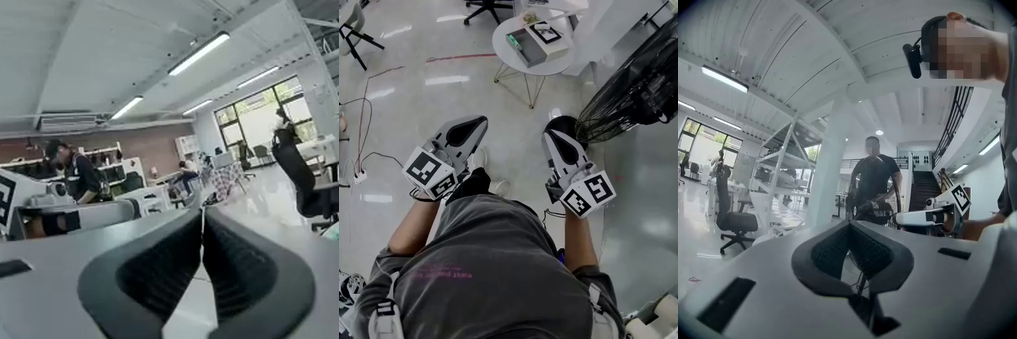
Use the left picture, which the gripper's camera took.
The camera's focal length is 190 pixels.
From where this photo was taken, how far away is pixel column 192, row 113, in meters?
Roughly 5.609 meters.
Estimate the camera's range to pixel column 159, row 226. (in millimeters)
Roughly 99 millimeters.
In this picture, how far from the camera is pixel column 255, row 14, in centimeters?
Roughly 191.5 centimeters.
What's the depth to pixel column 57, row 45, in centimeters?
Roughly 202.0 centimeters.
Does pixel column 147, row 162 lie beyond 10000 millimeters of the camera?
No.
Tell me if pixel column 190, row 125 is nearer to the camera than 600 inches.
Yes.
